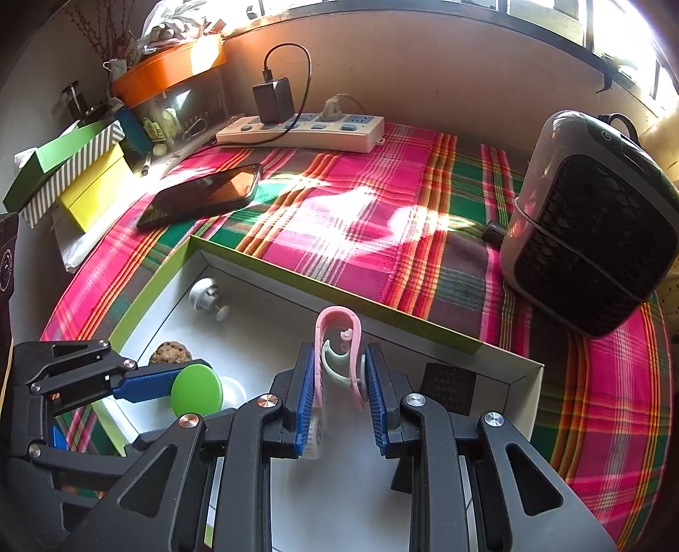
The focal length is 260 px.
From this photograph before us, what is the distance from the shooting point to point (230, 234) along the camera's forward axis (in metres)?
0.219

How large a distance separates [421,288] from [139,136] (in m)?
0.640

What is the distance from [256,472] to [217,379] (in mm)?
70

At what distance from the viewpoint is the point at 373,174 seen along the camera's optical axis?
0.253 m

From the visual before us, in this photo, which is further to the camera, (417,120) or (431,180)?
(417,120)

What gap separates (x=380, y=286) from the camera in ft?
0.569

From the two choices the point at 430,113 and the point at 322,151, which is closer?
the point at 322,151

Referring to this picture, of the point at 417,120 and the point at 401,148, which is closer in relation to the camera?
the point at 401,148

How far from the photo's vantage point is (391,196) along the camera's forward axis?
23.0 cm

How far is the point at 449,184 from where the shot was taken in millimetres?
239

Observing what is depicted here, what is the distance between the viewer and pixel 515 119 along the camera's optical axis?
0.257m

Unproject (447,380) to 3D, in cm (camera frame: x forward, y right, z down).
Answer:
(11.1, 5.2, 4.5)

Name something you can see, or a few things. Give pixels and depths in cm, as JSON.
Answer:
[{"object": "pink clip", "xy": [355, 342], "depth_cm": 11.6}]

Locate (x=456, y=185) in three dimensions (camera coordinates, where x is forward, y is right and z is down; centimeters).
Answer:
(23.6, 12.3, -10.3)

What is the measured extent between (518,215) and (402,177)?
0.473ft

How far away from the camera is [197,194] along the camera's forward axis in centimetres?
25.2

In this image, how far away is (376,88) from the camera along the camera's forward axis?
33.3 centimetres

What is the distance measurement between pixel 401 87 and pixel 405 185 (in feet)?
0.743
